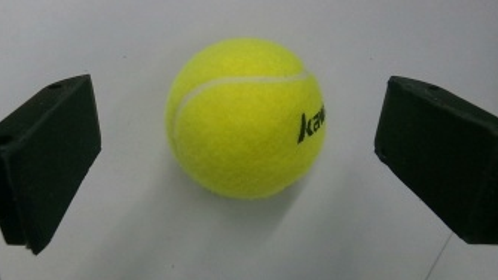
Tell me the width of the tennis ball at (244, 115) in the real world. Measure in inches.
Roughly 2.3in.

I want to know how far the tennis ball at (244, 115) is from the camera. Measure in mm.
Its depth is about 107mm.

